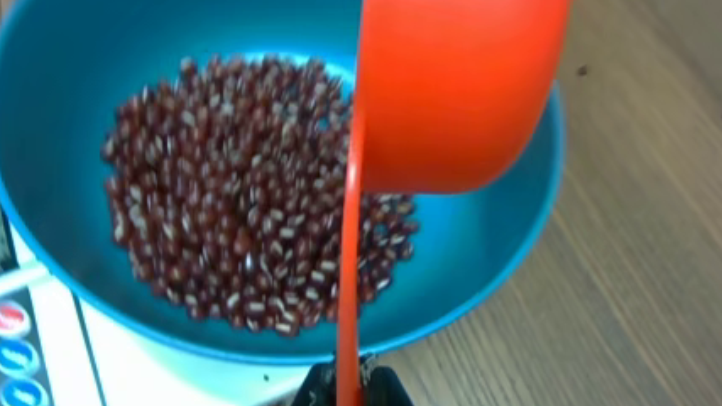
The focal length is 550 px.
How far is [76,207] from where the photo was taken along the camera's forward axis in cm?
17.8

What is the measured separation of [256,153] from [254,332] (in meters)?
0.067

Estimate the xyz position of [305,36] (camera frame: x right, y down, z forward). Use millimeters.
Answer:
(-24, -72, 238)

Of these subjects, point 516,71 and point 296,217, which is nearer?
point 516,71

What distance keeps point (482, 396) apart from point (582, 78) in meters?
0.203

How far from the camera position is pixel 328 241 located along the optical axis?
0.653 feet

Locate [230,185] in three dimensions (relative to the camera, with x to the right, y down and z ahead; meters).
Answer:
(-0.046, -0.006, 0.197)

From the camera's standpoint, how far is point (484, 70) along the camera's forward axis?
0.230ft

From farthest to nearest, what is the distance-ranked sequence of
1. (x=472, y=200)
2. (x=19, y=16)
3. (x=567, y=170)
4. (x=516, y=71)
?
(x=567, y=170), (x=472, y=200), (x=19, y=16), (x=516, y=71)

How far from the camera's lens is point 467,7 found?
6.6 centimetres

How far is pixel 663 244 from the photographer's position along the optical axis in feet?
0.939

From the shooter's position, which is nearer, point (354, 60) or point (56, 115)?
point (56, 115)

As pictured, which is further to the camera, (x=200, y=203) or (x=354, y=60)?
(x=354, y=60)

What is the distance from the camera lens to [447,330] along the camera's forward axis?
24.4cm

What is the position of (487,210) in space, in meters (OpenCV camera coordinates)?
(0.044, 0.003, 0.190)

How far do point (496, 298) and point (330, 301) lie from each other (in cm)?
9.7

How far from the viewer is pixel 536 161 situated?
0.562 ft

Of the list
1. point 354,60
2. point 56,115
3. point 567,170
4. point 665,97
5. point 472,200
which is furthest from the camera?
point 665,97

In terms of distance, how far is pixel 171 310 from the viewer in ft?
0.580

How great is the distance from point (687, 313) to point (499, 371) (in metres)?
0.107

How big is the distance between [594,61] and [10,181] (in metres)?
0.319

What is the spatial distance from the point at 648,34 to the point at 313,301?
30.6cm

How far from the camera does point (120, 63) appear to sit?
204 mm
